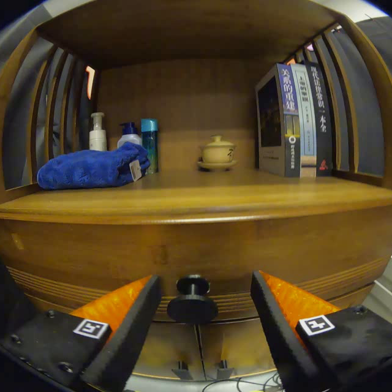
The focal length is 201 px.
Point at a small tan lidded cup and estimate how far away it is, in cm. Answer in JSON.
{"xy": [218, 152], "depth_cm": 44.1}
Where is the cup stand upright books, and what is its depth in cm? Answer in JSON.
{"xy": [296, 120], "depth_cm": 31.7}
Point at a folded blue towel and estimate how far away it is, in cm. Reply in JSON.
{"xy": [93, 168], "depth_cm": 26.6}
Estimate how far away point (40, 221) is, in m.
0.14
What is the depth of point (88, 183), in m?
0.27
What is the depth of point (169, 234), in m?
0.15
